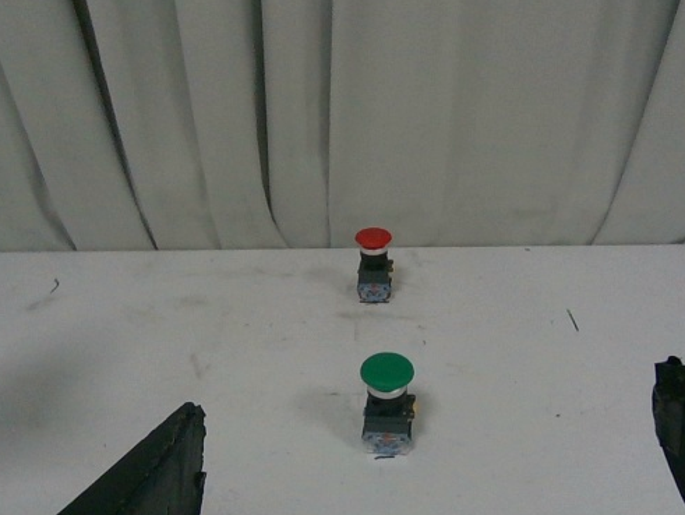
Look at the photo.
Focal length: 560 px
(1) What is the distance between the camera and the point at <80, 433> in centimeters? Roughly is fine.
Solution: About 46 cm
(2) How much further from the lens than the point at <180, 498> is the point at <17, 261> in centimeters? Roughly is fine.
Solution: About 64 cm
(3) From this vantage point, how far off is the point at <348, 249> in centimeters? Roughly is fine.
Solution: About 72 cm
(4) Compare the depth of the point at <642, 109> and the point at <529, 486>; which is closer to the camera?
Solution: The point at <529, 486>
